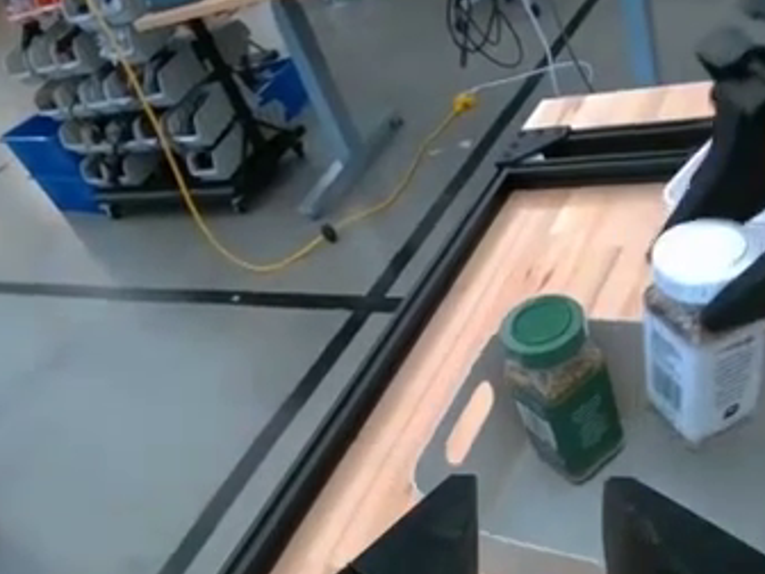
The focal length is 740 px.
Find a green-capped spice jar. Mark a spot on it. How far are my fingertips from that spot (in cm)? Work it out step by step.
Where the fingertips would meet: pixel (545, 516), depth ≈ 11.0 cm
Green-capped spice jar: pixel (558, 381), depth ≈ 38.4 cm
Forward = object depth − fingertip depth = 38.4 − 11.0 = 27.4 cm
Right of the fingertips ≈ 3.2 cm
Down from the fingertips ≈ -2.2 cm
Total distance = √(forward² + right² + down²) = √(27.4² + 3.2² + (-2.2)²) = 27.7 cm
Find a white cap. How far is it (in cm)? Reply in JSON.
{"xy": [702, 247], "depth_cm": 31.4}
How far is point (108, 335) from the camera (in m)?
2.604
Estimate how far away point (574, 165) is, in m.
0.675
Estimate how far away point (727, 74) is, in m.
0.324
